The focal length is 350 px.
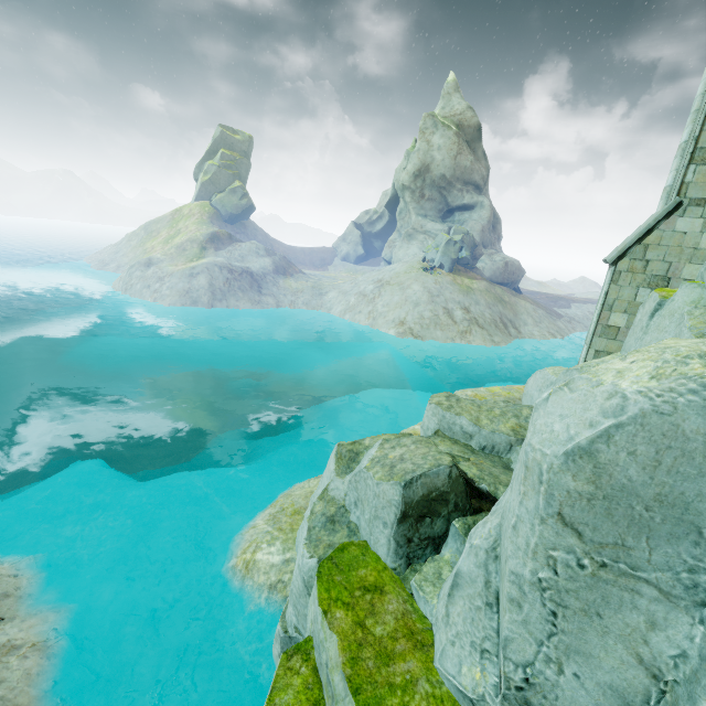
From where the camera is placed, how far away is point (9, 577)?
340 inches

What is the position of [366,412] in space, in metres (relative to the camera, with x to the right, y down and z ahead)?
(0.83, 3.54, 21.17)

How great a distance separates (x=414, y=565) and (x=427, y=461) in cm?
188

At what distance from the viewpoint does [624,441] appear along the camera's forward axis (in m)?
3.05

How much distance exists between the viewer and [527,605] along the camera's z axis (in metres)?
3.83

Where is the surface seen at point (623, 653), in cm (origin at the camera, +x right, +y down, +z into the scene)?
(258, 286, 336)

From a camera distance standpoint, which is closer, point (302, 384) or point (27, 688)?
point (27, 688)

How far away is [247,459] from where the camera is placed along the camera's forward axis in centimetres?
1819

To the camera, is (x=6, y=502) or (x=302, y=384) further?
(x=302, y=384)

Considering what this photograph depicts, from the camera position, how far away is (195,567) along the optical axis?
32.6 ft

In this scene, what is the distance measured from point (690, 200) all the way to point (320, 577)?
1306 cm

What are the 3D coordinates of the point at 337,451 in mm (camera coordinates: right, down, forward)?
(-376, 2323, 8305)

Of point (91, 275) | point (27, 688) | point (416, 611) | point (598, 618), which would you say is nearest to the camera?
point (598, 618)

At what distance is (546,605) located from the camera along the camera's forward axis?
12.1 feet

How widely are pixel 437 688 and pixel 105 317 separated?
150ft

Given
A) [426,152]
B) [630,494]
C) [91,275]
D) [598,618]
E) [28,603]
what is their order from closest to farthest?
[630,494], [598,618], [28,603], [426,152], [91,275]

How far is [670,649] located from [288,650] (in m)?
5.23

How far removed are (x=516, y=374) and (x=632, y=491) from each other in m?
35.3

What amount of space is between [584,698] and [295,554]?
765 cm

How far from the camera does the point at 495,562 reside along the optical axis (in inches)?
187

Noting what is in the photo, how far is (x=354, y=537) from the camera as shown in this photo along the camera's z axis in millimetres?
7148

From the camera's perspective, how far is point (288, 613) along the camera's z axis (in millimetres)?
7691

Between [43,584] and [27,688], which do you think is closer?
[27,688]
